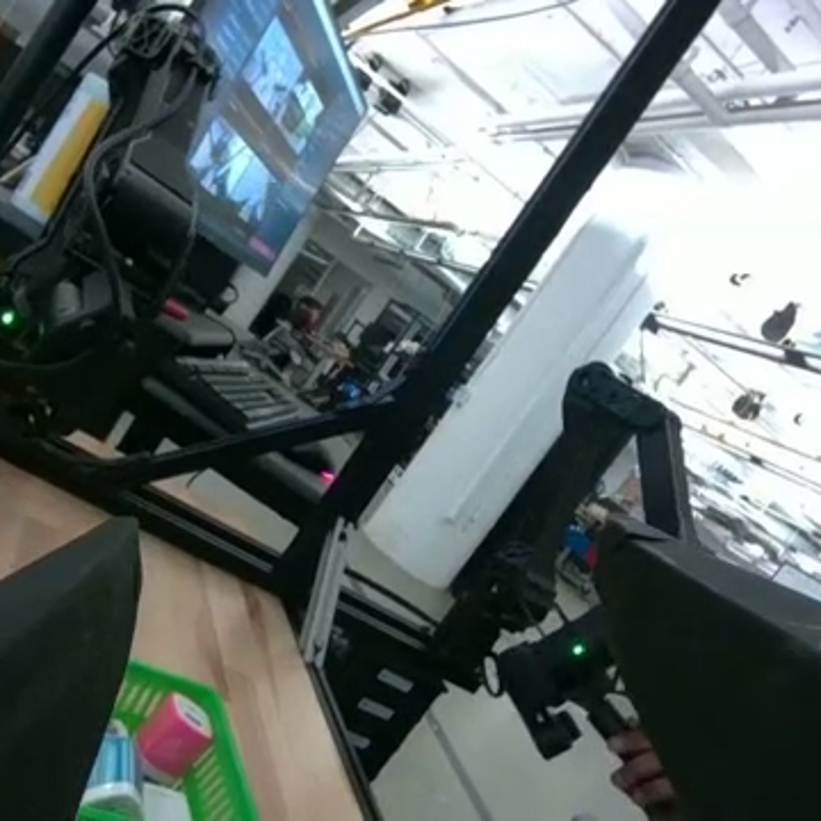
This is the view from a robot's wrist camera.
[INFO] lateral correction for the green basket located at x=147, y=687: left
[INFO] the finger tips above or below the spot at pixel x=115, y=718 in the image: above
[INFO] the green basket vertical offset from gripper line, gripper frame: down by 219 millimetres
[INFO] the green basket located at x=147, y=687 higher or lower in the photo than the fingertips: lower
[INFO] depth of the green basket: 400 millimetres
